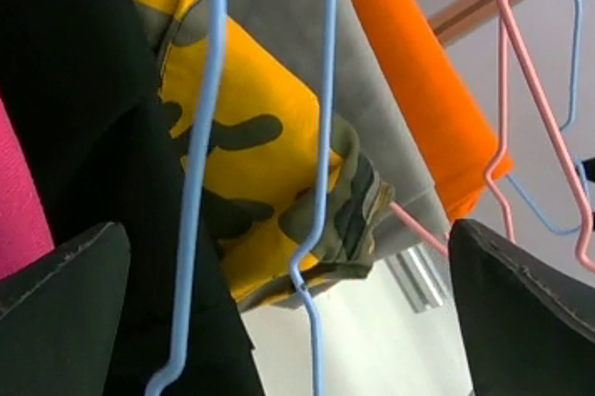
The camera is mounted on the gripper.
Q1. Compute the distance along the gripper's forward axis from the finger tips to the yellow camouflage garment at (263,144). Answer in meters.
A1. 0.134 m

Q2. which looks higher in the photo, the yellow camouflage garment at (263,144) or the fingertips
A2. the yellow camouflage garment at (263,144)

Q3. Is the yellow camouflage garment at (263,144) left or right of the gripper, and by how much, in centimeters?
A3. 1.1 cm left

